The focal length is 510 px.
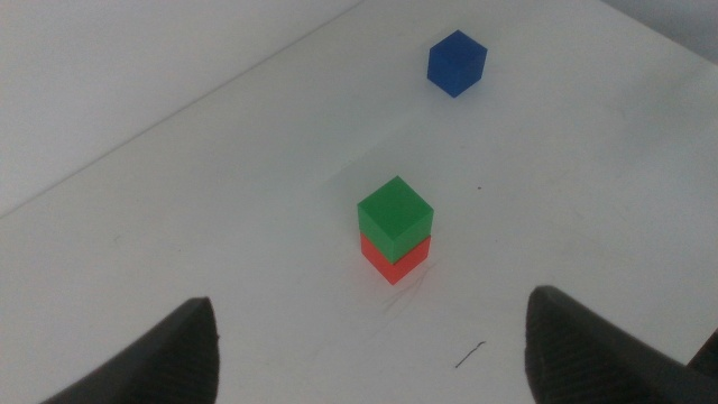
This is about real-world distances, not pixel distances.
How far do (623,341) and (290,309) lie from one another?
0.46m

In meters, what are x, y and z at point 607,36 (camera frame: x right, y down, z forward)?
(0.334, -0.232, 0.702)

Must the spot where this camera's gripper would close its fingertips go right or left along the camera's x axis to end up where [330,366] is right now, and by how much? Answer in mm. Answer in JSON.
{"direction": "left", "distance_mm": 37}

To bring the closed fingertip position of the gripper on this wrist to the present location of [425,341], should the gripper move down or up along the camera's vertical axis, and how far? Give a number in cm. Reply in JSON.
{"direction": "down", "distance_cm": 10.5}

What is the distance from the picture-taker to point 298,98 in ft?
2.27

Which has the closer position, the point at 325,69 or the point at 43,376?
the point at 43,376

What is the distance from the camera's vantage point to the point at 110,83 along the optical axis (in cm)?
58.5

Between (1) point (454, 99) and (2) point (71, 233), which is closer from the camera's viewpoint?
(2) point (71, 233)

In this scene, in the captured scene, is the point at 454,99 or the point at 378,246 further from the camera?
the point at 454,99

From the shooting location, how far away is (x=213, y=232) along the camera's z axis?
584mm

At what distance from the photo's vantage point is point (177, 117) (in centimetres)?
68.8

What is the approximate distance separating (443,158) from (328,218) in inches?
6.25

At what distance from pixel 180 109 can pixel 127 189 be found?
12.5 cm

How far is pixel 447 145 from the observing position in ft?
2.05

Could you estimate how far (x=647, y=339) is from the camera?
0.48 metres

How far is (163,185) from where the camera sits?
2.055ft

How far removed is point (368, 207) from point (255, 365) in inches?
7.77

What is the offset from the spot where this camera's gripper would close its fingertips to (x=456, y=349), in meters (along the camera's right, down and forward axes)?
(0.084, 0.111, 0.371)

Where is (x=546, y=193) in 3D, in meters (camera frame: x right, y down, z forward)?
(0.206, -0.012, 0.575)

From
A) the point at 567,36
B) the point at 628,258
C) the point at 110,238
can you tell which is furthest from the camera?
the point at 567,36

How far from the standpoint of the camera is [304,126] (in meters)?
0.66

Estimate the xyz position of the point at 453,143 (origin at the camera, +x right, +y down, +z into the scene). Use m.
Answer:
(0.110, -0.076, 0.627)

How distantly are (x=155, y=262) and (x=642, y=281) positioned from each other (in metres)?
0.52

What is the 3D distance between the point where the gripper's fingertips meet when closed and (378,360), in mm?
390

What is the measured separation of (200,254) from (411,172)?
0.856 ft

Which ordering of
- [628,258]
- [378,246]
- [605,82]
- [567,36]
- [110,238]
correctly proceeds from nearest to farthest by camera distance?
[378,246]
[628,258]
[110,238]
[605,82]
[567,36]

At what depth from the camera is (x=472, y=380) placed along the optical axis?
1.552 ft
